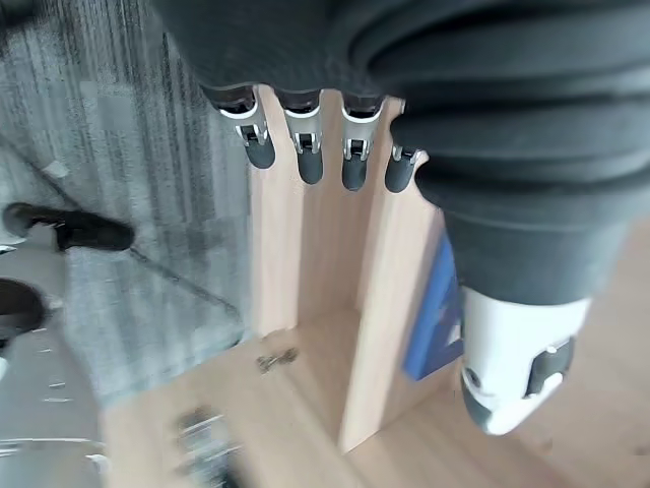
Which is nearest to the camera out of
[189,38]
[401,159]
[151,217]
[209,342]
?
[189,38]

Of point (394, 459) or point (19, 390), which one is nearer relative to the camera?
point (19, 390)

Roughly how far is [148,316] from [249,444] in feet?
1.249

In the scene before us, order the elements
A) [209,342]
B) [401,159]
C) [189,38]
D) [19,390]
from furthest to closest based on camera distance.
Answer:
1. [209,342]
2. [19,390]
3. [401,159]
4. [189,38]

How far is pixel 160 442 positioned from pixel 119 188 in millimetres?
490

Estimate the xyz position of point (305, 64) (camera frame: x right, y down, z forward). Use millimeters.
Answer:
(-6, -42, 69)

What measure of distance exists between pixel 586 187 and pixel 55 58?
2.352 ft

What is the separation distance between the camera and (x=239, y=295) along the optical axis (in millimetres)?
868

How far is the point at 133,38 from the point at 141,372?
71.1cm

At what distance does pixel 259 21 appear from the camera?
0.202ft

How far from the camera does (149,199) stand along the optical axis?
2.143 feet

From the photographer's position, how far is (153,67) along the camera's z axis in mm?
571

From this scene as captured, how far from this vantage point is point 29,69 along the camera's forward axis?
48.3 cm

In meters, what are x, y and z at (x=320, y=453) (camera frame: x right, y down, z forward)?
(-0.021, 0.343, 0.569)

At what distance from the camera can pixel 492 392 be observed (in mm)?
74

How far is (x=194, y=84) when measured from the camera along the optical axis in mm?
618

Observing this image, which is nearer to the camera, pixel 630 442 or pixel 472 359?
pixel 472 359

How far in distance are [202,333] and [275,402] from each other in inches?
12.16

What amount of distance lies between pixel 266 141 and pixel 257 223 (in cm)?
53.8

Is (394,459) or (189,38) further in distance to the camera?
(394,459)

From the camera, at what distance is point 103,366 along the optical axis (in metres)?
0.728

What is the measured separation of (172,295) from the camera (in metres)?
0.760

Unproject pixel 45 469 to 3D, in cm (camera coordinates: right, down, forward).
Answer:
(-20.6, 14.9, 22.6)
